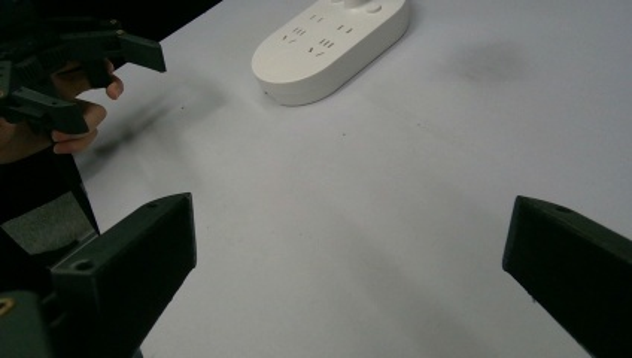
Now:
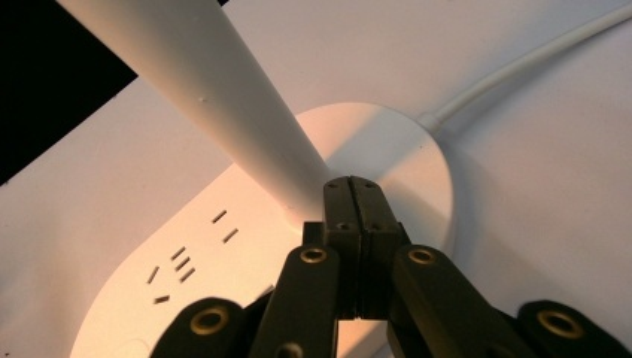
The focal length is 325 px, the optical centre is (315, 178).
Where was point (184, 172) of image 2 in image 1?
[271, 30]
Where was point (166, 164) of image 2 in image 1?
[258, 30]
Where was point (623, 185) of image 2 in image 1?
[466, 0]
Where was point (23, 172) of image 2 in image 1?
hidden
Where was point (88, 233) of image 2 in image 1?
[214, 62]
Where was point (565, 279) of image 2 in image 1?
[445, 24]
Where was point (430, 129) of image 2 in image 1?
out of view
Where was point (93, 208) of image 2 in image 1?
[212, 54]
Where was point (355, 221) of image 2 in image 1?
out of view
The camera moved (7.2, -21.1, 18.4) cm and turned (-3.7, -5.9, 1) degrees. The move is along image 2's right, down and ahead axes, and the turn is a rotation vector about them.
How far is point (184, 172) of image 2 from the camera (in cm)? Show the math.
Match in image 1: (271, 30)
Lens distortion: small
Corrected for the turn = (271, 30) rotated by (3.7, 5.9, -1) degrees = (301, 6)
Shift in y = 6 - 172 = -166 px
Pixels from centre = 6 - 178 = -172 px
Depth = (focal length * move down - pixels from centre * move ahead) / shift = (325 * (-21.1) - (-172) * 18.4) / (-166) = (-6857.5 - (-3164.8)) / (-166) = -3692.7 / (-166) = 22.2 cm
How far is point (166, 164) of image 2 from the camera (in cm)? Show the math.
Match in image 1: (258, 30)
Lens distortion: small
Corrected for the turn = (258, 30) rotated by (3.7, 5.9, -1) degrees = (288, 7)
Shift in y = 7 - 164 = -157 px
Pixels from centre = 7 - 178 = -171 px
Depth = (focal length * move down - pixels from centre * move ahead) / shift = (325 * (-21.1) - (-171) * 18.4) / (-157) = (-6857.5 - (-3146.4)) / (-157) = -3711.1 / (-157) = 23.6 cm
